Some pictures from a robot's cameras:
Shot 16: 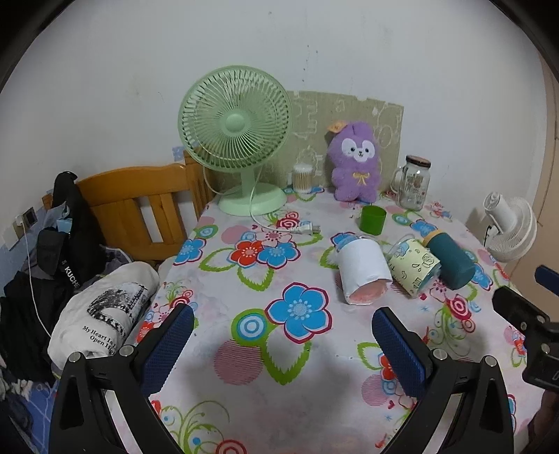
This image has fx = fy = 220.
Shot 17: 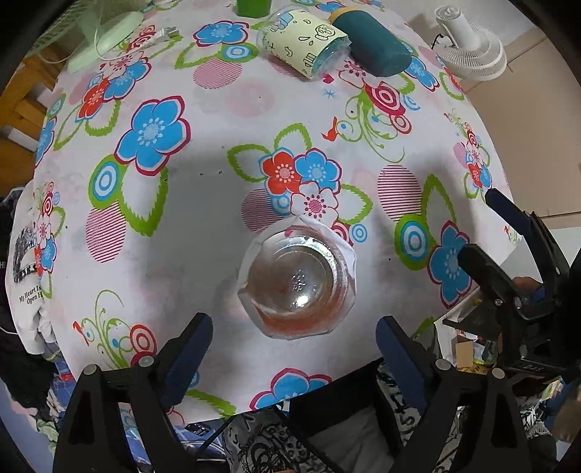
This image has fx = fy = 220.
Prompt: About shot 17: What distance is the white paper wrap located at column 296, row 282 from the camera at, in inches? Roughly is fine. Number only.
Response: 4

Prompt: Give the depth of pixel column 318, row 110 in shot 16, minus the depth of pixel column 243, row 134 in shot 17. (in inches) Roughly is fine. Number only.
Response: 13

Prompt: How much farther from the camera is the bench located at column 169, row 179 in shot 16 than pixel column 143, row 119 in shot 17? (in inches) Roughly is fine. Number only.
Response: 16

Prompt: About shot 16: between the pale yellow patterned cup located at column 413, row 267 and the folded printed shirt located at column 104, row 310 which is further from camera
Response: folded printed shirt

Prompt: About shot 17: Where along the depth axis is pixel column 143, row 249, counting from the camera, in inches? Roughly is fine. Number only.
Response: 6

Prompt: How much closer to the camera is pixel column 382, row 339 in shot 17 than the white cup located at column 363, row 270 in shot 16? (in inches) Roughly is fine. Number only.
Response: 6

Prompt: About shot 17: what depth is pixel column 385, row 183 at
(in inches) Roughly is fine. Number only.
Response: 8

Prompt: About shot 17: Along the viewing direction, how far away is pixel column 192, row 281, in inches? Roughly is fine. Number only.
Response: 7

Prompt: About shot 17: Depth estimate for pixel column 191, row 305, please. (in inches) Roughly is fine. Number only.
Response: 7

